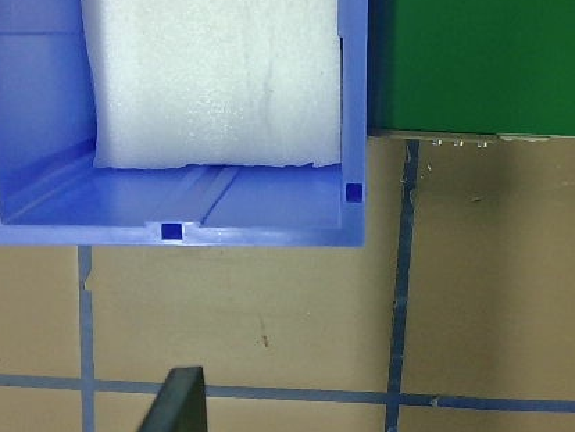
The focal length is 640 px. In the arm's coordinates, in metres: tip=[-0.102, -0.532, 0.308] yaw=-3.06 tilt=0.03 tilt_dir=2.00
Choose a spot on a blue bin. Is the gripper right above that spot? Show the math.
Blue bin: pixel (42, 193)
Going straight down, the gripper lands at: (369, 208)
Offset right in the image: about -0.189 m
Offset up in the image: about 0.003 m
Image right, in the arm's axes = (cos(yaw), sin(yaw)) = (cos(-3.06), sin(-3.06)) = (-0.997, -0.082)
Image up, in the arm's axes = (-sin(yaw), cos(yaw)) = (0.082, -0.997)
Move = offset right * image right + offset up * image up = -0.189 * (-0.997, -0.082) + 0.003 * (0.082, -0.997) = (0.189, 0.013) m
New position = tip + move = (-0.102, -0.532) + (0.189, 0.013) = (0.087, -0.519) m
Distance to move = sqrt(0.189^2 + 0.013^2) = 0.189 m
Lined up (within 0.02 m)? 0.189 >= 0.02, so no
